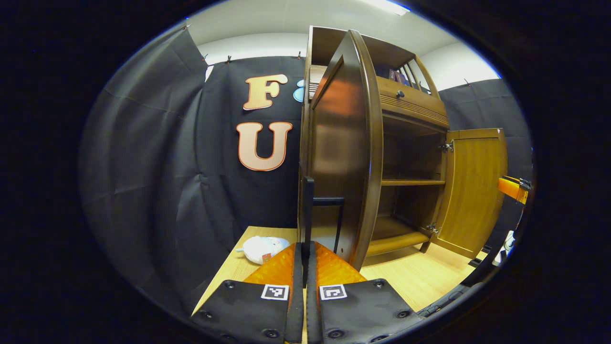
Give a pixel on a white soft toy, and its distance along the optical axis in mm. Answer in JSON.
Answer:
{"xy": [259, 248], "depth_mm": 473}

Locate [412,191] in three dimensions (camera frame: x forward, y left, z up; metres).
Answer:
(0.617, -0.540, -0.096)

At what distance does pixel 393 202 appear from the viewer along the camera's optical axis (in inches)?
29.20

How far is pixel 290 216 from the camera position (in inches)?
36.87

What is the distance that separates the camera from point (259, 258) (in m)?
0.445

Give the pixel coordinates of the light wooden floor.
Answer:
(419, 277)

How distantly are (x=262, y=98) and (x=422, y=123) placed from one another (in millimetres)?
846

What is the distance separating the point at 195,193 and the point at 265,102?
72.2cm

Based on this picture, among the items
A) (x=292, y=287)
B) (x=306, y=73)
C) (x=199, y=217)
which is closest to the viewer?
(x=292, y=287)

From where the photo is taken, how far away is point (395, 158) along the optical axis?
0.730 m

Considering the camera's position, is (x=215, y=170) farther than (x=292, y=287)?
Yes

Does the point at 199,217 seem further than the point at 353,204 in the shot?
Yes

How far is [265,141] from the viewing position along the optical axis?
2.752ft

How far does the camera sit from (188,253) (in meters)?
0.573

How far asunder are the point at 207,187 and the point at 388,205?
3.411 feet

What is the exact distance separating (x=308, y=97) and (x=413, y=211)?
720mm

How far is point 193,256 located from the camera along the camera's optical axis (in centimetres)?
59.7

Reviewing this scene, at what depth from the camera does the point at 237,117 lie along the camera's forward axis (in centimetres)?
80.8

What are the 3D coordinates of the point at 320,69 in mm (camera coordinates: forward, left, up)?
(342, -49, 346)
